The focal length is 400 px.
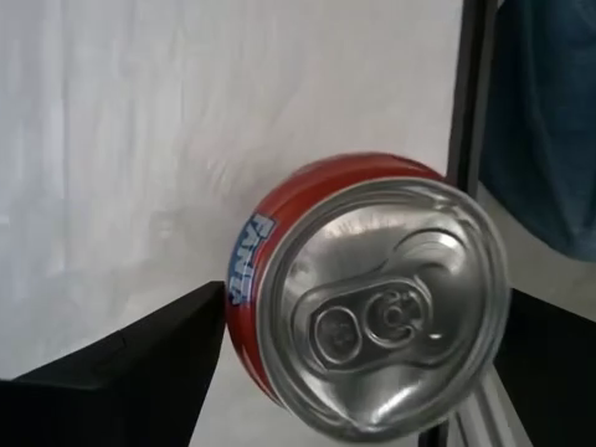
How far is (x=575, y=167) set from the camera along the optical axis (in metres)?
0.29

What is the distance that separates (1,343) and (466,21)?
0.27 m

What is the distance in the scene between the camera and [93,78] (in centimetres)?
18.1

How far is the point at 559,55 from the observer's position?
0.972 ft

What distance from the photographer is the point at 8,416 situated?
4.1 centimetres

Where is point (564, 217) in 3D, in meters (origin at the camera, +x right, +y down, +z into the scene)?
(0.211, -0.004, 0.308)

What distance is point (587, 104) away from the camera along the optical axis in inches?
11.31

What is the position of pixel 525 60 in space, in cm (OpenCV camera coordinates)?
(17.9, -12.8, 30.8)

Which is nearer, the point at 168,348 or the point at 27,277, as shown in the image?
the point at 168,348

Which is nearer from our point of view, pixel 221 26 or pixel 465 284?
pixel 465 284

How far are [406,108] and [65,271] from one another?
18.3 cm

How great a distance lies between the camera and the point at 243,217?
0.653ft

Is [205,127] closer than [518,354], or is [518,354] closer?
[518,354]

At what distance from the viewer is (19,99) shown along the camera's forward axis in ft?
0.58

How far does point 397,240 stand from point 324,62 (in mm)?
140

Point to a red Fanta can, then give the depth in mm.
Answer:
(365, 309), 82 mm

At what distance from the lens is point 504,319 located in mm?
87

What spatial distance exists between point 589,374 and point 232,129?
0.545 ft

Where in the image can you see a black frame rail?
(473, 101)
